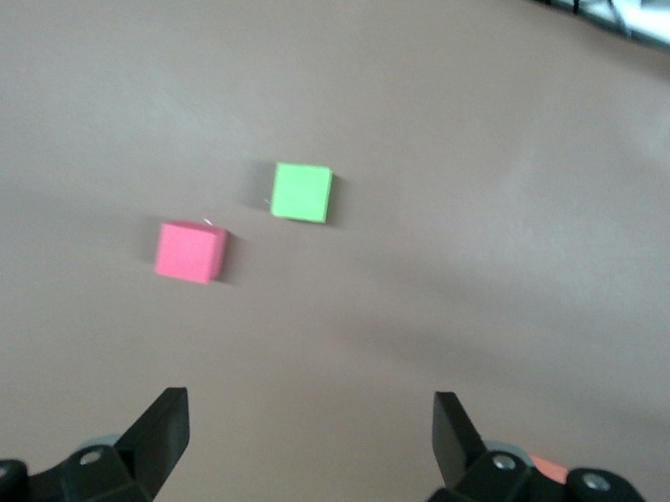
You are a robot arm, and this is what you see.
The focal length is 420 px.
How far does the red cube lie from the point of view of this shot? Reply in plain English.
The depth of the red cube is 48cm.

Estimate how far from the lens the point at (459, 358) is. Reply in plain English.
Along the camera's viewing axis, the point at (459, 358) is 57cm out.

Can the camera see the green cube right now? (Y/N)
Y

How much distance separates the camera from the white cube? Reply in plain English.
I can't see the white cube here.

